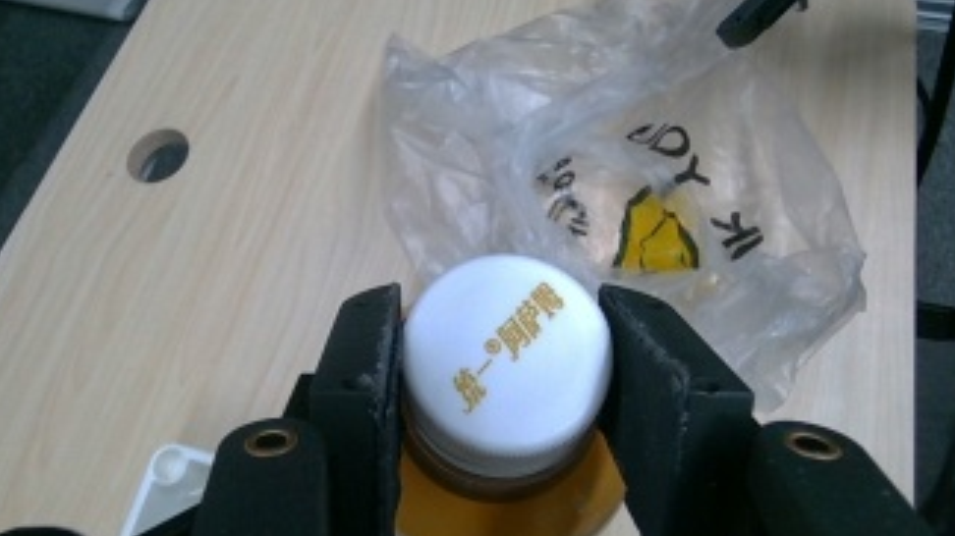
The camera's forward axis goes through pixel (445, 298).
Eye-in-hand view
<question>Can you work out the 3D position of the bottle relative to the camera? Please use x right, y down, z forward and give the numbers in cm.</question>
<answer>1.0, 2.7, 9.4</answer>
